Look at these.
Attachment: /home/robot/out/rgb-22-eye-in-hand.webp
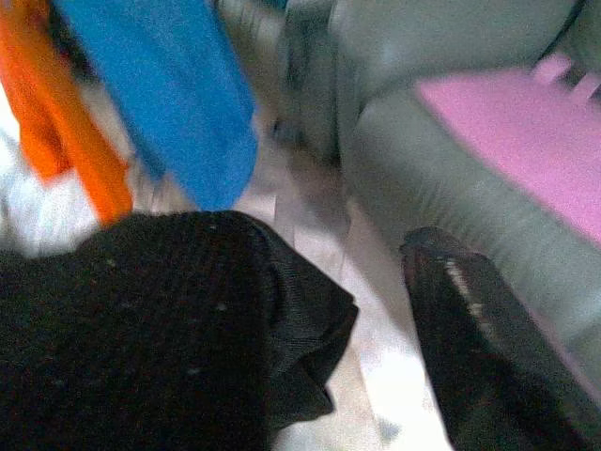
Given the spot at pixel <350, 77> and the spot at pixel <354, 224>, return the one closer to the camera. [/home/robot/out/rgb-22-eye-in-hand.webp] The spot at pixel <350, 77>.
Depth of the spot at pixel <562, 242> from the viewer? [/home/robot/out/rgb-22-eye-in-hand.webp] 512 mm.
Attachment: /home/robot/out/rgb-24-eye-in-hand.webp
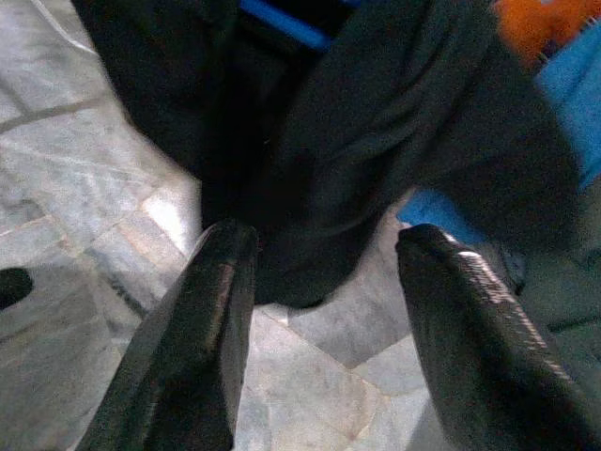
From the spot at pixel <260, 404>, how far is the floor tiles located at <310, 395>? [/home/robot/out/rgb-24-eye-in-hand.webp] 110 mm.
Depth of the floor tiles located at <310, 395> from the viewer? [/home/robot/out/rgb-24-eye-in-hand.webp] 795 mm.
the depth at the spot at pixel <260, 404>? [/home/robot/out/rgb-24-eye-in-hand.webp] 748 mm.
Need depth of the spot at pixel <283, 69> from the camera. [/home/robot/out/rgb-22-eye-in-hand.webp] 1054 mm.
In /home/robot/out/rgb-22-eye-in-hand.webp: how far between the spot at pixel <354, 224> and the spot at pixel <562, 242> 581 mm.
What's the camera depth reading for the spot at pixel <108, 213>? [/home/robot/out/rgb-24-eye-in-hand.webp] 785 mm.
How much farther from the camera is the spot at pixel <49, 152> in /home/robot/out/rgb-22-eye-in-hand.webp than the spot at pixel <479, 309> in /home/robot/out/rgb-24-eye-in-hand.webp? 658 mm.
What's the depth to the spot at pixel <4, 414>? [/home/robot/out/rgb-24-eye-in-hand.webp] 608 mm.
